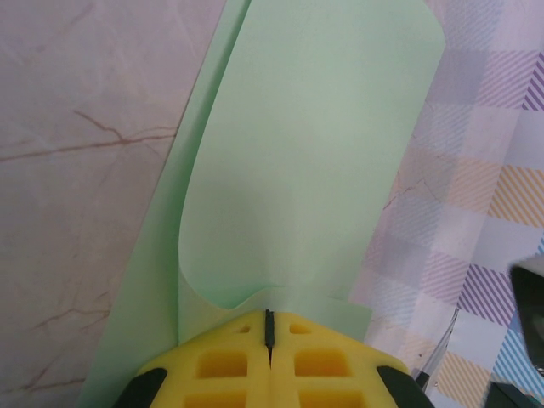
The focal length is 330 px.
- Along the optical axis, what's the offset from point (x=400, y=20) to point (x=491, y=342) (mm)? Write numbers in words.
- Four hundred sixty-two millimetres
